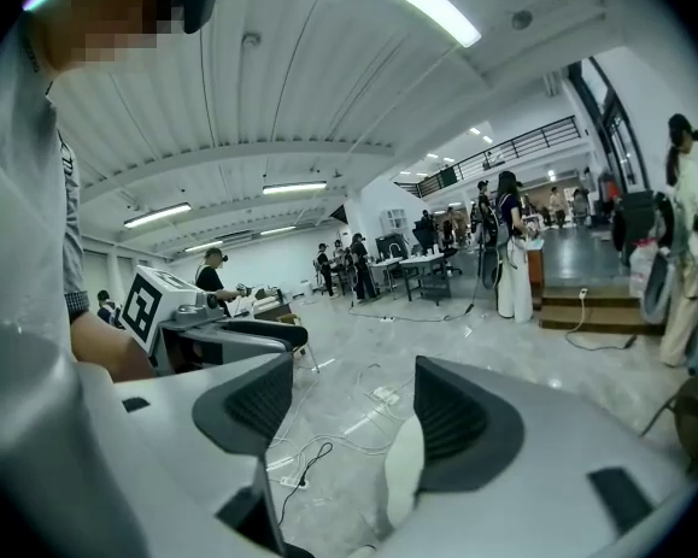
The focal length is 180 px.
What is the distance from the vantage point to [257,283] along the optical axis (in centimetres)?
456.7

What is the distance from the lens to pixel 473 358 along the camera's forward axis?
1.35 metres

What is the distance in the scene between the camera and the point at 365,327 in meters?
2.74

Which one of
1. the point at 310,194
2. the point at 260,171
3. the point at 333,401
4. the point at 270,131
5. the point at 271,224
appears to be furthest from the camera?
the point at 271,224

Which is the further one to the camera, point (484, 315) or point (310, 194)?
point (310, 194)

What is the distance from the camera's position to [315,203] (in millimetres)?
4415

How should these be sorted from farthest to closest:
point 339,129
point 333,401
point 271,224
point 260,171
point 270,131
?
point 271,224, point 260,171, point 339,129, point 270,131, point 333,401

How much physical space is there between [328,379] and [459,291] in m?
2.40

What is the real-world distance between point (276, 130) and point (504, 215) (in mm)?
2695

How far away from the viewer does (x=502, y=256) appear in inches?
59.24

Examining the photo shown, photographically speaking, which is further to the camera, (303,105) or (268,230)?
(268,230)

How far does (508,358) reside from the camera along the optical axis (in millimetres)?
1157

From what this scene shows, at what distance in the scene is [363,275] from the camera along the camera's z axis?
13.230 feet

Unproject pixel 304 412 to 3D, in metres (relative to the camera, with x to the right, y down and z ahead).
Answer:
(-0.372, 1.124, 1.316)

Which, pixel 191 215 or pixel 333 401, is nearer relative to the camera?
pixel 333 401

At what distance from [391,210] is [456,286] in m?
2.73

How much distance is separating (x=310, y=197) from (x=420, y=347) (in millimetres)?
3797

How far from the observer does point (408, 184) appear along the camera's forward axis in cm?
459.3

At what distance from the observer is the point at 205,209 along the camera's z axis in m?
3.04

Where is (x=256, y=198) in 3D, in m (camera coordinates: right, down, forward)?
(-2.028, -1.743, 3.486)

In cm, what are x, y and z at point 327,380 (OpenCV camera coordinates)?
(-21.9, 102.7, 171.0)

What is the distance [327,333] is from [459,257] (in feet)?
9.00

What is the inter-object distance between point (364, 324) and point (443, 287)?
1480 millimetres
